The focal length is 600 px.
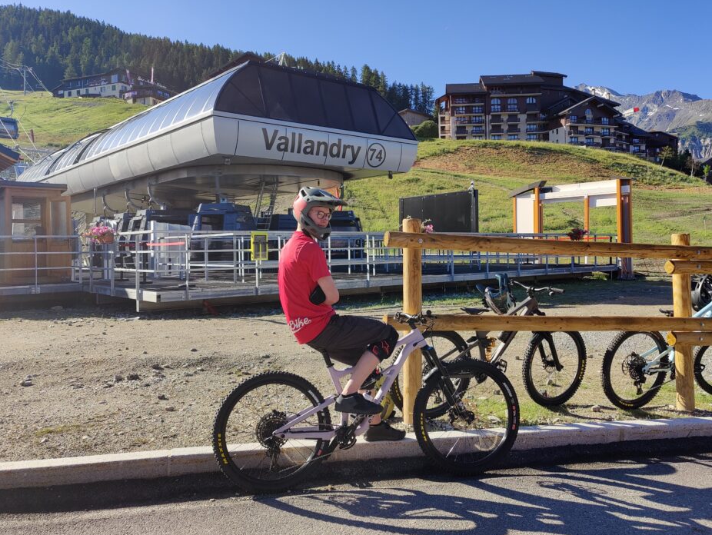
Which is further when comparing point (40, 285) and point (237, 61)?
point (237, 61)

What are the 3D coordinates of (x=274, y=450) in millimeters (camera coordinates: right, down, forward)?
(-508, 1132, 3742)

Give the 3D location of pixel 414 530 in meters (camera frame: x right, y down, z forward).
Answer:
(0.31, 1.39, 3.19)

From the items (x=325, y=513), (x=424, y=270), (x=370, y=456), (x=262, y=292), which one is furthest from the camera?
(x=424, y=270)

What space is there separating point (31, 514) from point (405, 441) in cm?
232

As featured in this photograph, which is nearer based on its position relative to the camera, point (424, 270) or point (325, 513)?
point (325, 513)

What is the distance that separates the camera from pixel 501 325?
454 centimetres

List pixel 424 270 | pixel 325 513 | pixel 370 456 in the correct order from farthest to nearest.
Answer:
pixel 424 270
pixel 370 456
pixel 325 513

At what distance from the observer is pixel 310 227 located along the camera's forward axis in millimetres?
3623

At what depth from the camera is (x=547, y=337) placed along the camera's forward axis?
17.4ft

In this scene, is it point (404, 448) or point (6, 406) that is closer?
point (404, 448)

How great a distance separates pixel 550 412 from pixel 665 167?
79051 millimetres

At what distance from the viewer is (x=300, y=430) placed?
3.76m

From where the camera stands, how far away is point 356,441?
13.3 ft

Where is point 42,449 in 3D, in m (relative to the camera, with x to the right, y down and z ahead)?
(-2.17, 1.26, 4.20)

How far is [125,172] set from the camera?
23075 mm

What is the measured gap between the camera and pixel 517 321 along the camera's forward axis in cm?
458

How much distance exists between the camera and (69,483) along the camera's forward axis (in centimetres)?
377

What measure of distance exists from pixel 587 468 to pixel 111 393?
4.31 m

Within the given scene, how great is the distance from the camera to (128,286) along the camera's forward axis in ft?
46.1

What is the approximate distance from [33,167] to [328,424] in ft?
123

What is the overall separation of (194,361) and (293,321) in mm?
4005

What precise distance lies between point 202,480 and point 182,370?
3144 mm
